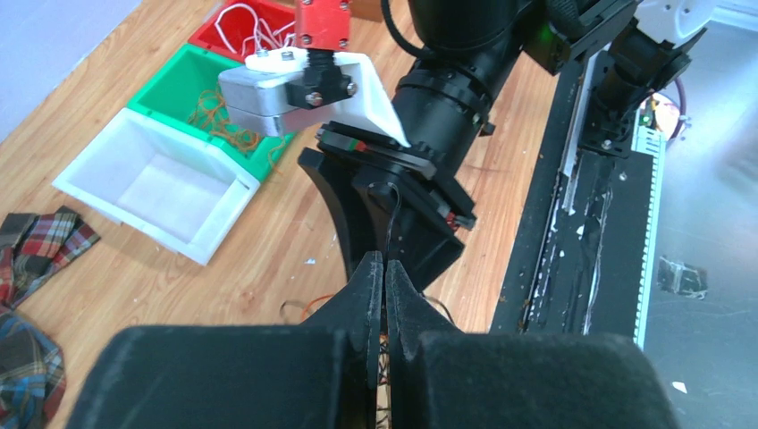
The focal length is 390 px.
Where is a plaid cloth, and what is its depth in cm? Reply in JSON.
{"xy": [46, 240], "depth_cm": 46.0}
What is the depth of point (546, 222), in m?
0.499
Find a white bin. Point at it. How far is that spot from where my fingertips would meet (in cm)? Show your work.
Where the fingertips would meet: at (383, 266), depth ~ 14.9 cm
White bin: at (156, 179), depth ~ 51.2 cm
Forward = object depth - fingertip depth = 51.2 - 14.9 = 36.3 cm
Right of the fingertips ~ -30.5 cm
Down from the fingertips ~ -7.1 cm
Straight-line distance = sqrt(forward**2 + right**2 + down**2) = sqrt(36.3**2 + (-30.5)**2 + (-7.1)**2) = 47.9 cm
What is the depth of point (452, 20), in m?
0.185
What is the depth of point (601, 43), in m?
0.241
